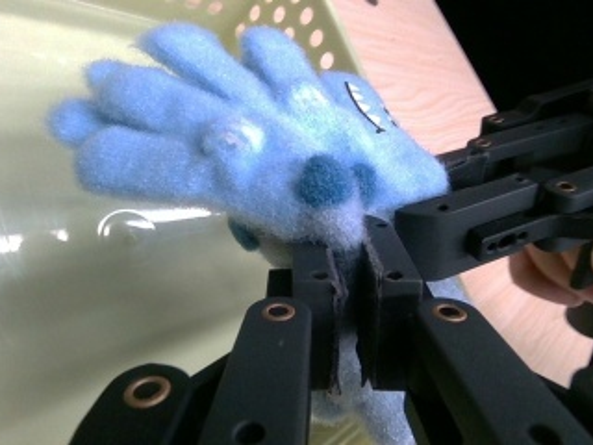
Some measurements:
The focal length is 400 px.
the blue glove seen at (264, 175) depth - 9 centimeters
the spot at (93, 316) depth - 16 centimeters
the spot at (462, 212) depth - 10 centimeters
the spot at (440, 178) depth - 11 centimeters
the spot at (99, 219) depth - 18 centimeters
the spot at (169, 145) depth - 9 centimeters
